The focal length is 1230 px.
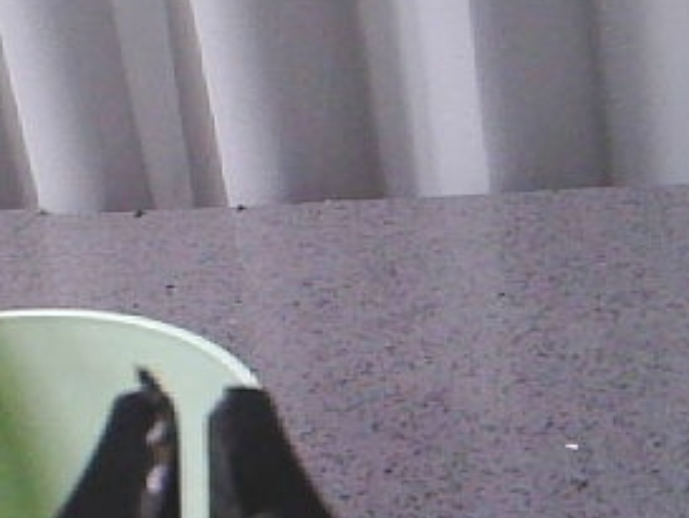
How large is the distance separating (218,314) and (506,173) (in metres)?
0.20

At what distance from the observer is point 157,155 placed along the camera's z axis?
0.75 m

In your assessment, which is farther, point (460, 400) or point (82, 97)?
point (82, 97)

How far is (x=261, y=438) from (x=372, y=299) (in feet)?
1.57

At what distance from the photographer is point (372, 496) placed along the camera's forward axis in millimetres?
434

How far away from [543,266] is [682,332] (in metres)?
0.09

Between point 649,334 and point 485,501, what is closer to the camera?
point 485,501

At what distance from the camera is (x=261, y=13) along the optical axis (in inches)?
27.24

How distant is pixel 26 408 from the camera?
0.37m

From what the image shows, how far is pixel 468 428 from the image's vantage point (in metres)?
0.47

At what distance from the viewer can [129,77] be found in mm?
732

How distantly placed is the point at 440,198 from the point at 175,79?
172 millimetres

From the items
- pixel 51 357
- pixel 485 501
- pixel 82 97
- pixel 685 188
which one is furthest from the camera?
pixel 82 97

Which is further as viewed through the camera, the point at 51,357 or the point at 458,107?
the point at 458,107

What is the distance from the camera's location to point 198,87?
2.377 feet

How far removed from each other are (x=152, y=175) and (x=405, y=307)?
0.25 metres

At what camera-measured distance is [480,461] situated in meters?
0.45

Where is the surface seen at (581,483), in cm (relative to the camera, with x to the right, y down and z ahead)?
(7.5, 7.2, 42.7)

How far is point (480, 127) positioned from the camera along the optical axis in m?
0.69

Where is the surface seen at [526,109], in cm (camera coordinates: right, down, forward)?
(9.8, -8.1, 68.7)

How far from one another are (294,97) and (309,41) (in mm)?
35

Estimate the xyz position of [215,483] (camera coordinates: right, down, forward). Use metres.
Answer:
(-0.010, 0.017, 0.097)

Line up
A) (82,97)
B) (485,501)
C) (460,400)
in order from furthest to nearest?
(82,97) > (460,400) > (485,501)
